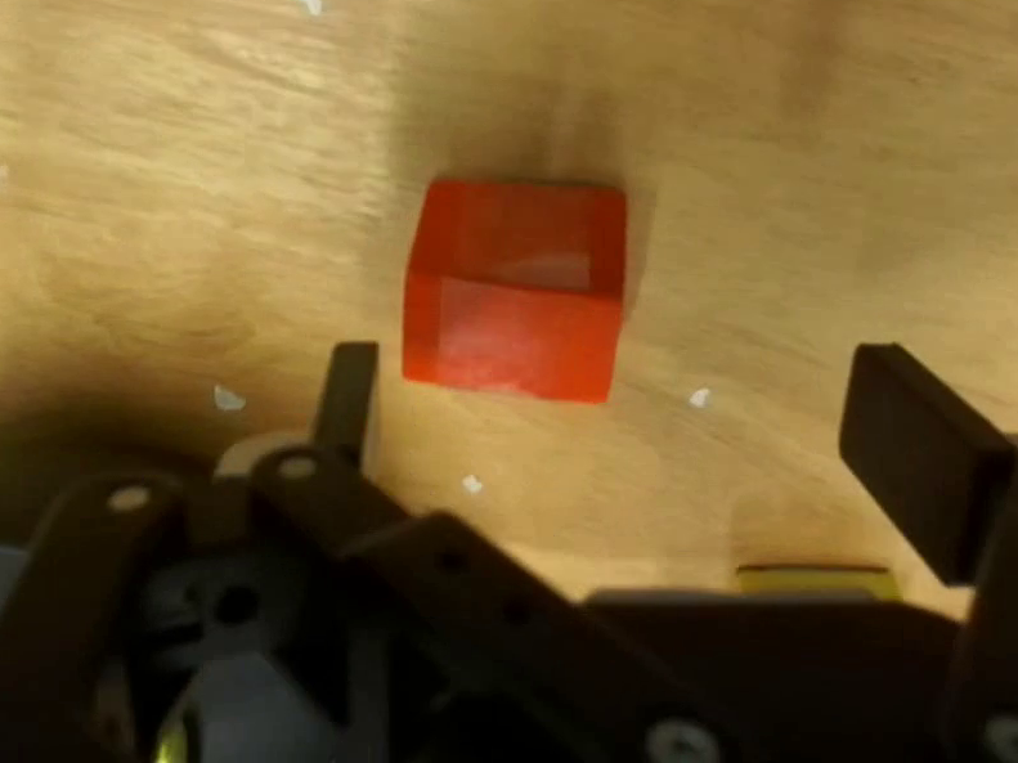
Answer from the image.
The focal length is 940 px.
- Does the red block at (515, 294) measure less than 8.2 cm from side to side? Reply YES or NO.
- YES
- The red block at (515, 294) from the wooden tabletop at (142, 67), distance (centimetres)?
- About 9.0 cm.
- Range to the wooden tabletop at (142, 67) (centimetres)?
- I'd estimate 19.1 cm.
